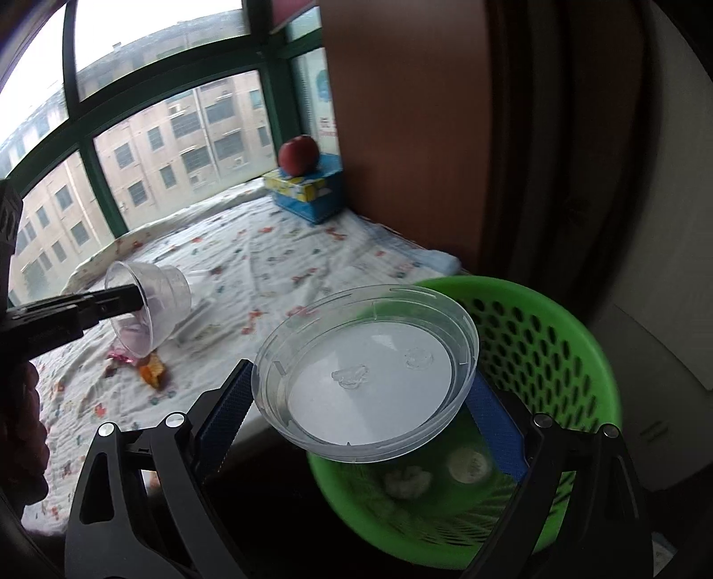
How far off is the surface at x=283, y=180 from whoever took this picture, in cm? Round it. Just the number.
53
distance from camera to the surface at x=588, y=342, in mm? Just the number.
193
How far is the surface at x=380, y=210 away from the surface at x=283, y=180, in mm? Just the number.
230
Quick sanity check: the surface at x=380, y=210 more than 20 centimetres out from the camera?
Yes.
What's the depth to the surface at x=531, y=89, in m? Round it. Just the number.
0.21
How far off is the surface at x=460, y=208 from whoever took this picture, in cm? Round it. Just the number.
32
